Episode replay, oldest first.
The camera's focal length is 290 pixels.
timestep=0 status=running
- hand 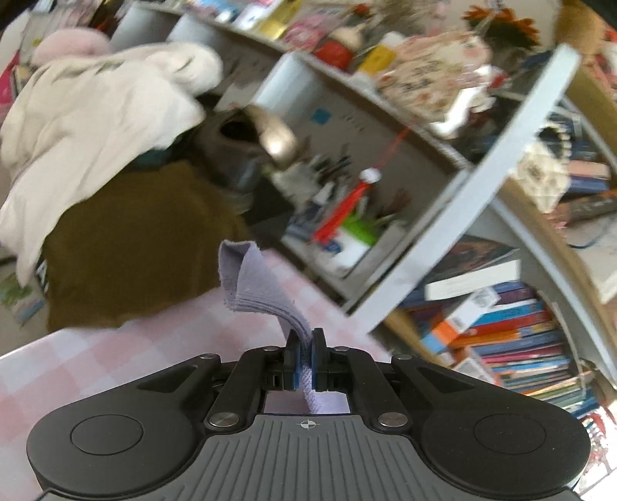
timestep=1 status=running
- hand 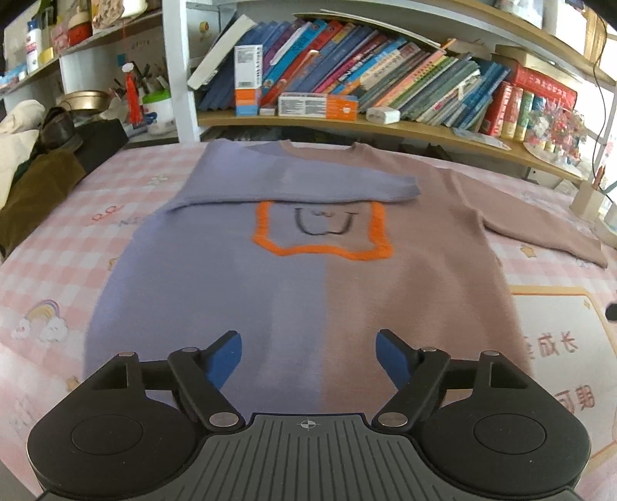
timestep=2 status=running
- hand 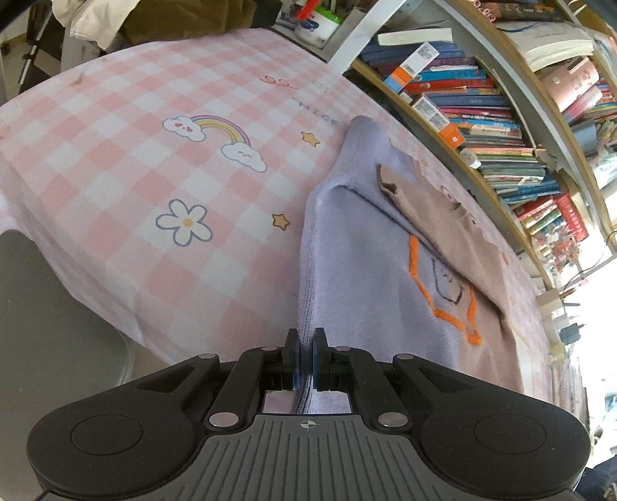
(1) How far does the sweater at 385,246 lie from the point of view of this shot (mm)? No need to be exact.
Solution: 235 mm
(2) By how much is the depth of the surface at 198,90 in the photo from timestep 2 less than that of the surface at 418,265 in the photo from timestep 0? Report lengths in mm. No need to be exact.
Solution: 141 mm
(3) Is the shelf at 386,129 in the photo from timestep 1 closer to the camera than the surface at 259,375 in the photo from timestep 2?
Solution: no
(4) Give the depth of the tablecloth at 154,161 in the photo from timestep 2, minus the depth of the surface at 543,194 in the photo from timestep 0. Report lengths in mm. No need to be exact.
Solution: -129 mm
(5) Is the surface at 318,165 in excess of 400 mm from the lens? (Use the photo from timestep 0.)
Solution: yes
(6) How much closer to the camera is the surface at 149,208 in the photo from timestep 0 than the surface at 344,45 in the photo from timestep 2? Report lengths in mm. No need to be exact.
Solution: 230 mm
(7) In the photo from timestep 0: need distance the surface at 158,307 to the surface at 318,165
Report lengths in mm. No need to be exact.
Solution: 474 mm
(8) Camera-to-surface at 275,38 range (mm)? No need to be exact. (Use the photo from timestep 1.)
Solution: 417 mm
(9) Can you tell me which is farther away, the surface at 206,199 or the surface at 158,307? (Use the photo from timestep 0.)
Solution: the surface at 206,199
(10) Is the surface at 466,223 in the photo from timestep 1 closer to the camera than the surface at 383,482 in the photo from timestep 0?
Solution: no
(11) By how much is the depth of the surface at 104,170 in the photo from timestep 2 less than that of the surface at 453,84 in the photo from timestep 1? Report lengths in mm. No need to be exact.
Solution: 278 mm
